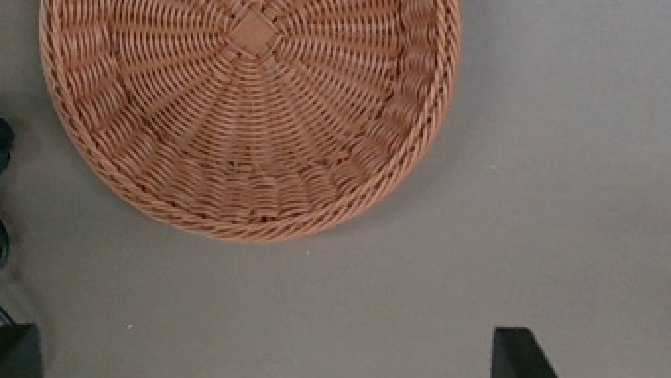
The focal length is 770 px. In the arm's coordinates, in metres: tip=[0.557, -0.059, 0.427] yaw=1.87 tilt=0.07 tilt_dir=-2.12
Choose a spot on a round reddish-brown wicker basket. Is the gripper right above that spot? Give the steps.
Round reddish-brown wicker basket: at (250, 24)
Where the gripper would land: (338, 102)
Offset right in the image ≈ -0.065 m
Offset up in the image ≈ 0.059 m
Image right, in the arm's axes = (cos(yaw), sin(yaw)) = (cos(1.87), sin(1.87)) = (-0.295, 0.956)
Image up, in the arm's axes = (-sin(yaw), cos(yaw)) = (-0.956, -0.295)
Move = offset right · image right + offset up · image up = -0.065 · (-0.295, 0.956) + 0.059 · (-0.956, -0.295) = (-0.037, -0.080) m
New position = tip + move = (0.557, -0.059) + (-0.037, -0.080) = (0.520, -0.139) m
Length of the move = √((-0.037)² + (-0.080)²) = 0.088 m
Lined up (within 0.02 m)? 0.088 ≥ 0.02, so no
